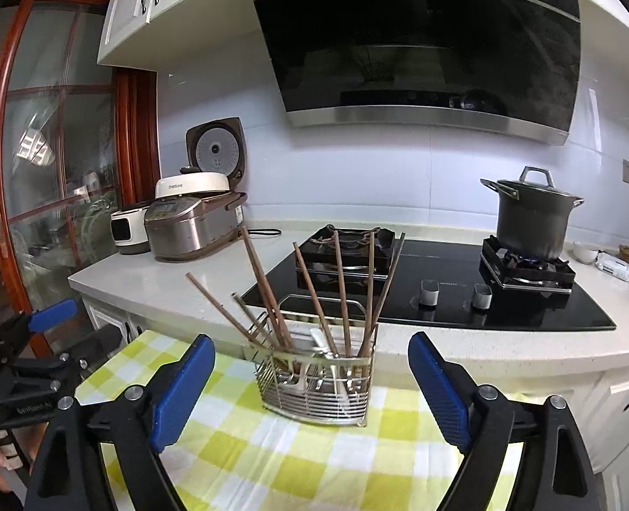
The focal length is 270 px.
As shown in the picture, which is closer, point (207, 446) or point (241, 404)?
point (207, 446)

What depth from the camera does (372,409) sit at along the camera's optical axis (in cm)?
35.6

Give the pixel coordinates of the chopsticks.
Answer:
[341,292]

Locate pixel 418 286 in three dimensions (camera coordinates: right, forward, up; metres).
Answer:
(0.210, 0.514, -0.060)

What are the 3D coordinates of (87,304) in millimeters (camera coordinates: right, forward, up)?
(-820, 710, -166)

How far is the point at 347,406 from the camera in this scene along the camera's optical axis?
0.311 metres

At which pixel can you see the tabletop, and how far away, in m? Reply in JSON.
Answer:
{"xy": [157, 279], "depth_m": 0.629}

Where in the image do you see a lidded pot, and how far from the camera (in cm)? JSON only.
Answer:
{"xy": [530, 218], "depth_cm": 42.6}

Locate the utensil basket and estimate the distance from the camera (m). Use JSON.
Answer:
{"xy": [315, 393], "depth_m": 0.308}

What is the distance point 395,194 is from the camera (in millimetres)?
848

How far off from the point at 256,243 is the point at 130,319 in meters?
0.461

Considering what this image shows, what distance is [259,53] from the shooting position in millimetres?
792

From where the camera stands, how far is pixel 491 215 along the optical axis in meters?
0.760

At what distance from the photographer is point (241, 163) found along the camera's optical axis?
911 millimetres

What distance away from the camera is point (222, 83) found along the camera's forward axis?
87.8cm

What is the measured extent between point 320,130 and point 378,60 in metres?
0.335

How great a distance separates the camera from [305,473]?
0.847 ft

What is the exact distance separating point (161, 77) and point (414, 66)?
1128 millimetres

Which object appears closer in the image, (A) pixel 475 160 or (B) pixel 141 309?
(B) pixel 141 309

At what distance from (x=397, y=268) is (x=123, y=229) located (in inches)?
36.09

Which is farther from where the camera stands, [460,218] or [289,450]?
[460,218]

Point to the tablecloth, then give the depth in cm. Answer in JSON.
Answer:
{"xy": [311, 472], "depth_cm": 26.1}
